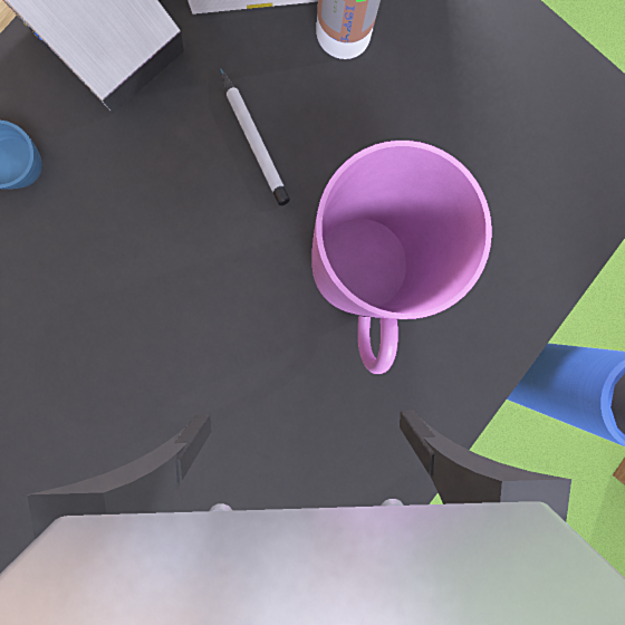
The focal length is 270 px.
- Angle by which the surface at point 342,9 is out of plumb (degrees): 0
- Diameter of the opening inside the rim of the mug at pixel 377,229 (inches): 3.6
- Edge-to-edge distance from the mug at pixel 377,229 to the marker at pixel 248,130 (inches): 1.6
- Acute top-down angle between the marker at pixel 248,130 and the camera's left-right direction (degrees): 64
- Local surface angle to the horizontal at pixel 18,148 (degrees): 0
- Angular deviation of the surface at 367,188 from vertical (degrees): 2
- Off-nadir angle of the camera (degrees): 3
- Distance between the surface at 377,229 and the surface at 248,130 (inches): 5.7
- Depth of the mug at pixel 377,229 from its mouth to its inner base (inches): 4.0
